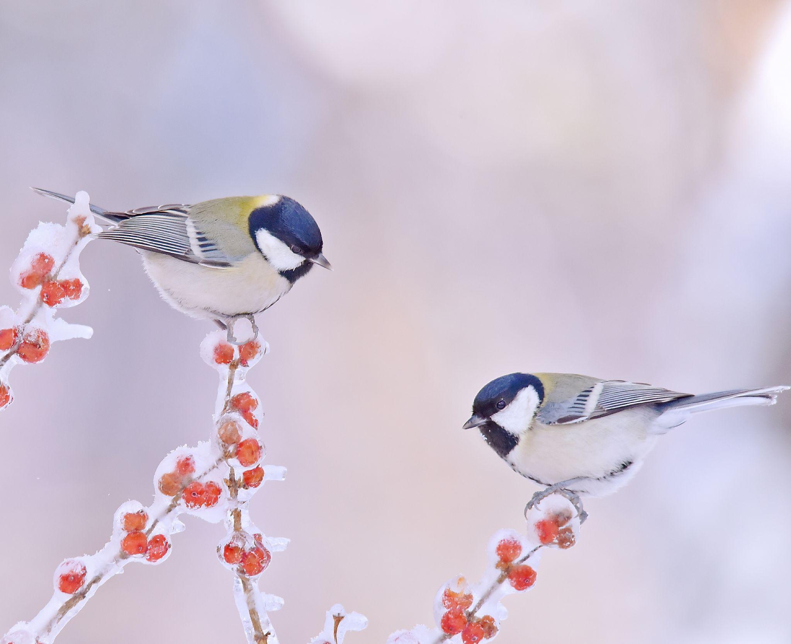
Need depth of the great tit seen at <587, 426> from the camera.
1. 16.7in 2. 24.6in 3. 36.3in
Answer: 1
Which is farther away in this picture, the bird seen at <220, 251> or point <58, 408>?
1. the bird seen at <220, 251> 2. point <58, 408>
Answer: 2
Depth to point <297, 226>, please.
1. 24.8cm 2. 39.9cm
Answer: 2
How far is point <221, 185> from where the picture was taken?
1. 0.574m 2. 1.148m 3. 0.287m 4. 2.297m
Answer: 1
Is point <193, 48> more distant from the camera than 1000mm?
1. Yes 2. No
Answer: 2
